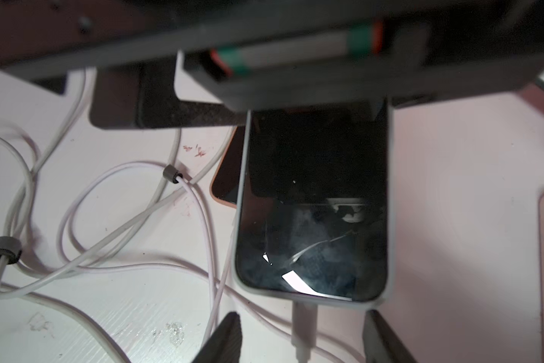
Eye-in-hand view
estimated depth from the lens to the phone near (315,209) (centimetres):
11.5
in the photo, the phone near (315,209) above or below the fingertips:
above
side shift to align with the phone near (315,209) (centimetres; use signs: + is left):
-0.6
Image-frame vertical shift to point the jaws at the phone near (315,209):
up
